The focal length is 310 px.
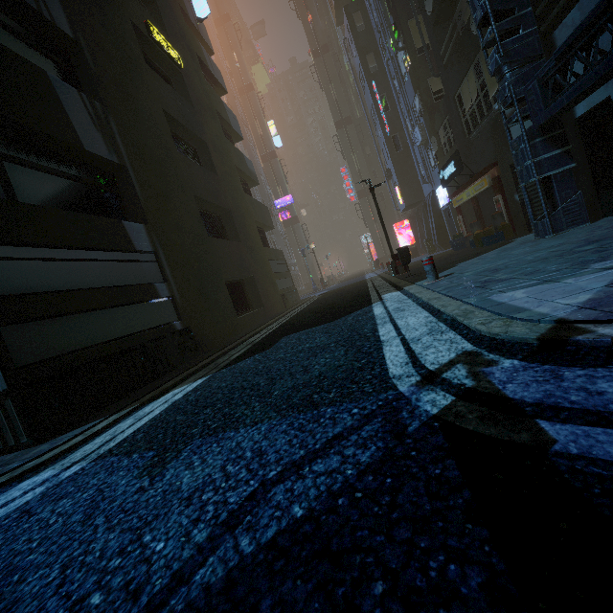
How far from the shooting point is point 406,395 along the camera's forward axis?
6.52ft

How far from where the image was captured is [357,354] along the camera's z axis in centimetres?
328

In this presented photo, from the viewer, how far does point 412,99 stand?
18641 millimetres

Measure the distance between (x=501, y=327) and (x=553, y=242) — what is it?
5.32 m

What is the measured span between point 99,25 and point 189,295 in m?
7.70

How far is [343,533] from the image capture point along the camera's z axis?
110cm

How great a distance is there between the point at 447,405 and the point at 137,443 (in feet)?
8.91

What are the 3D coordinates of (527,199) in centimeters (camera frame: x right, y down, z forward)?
(569, -275, 790)

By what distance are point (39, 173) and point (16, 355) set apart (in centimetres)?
377

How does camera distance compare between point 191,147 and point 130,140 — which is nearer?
point 130,140

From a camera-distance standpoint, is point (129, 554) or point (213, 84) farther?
point (213, 84)

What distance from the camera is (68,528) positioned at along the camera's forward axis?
1779 mm

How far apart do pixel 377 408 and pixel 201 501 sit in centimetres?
112

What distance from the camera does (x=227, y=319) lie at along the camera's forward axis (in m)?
10.0

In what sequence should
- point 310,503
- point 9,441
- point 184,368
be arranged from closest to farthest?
point 310,503
point 9,441
point 184,368

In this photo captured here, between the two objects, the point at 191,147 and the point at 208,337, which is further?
the point at 191,147

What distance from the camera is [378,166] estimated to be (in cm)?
3741

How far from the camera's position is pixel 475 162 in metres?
13.2

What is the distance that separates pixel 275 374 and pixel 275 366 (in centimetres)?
40

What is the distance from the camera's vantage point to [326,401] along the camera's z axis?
2322 mm

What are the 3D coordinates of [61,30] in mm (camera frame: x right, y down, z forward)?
(-5495, -6205, 6883)

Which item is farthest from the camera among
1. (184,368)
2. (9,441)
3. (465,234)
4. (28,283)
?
(465,234)

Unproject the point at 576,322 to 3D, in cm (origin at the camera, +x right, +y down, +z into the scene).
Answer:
(186, 11, 212)
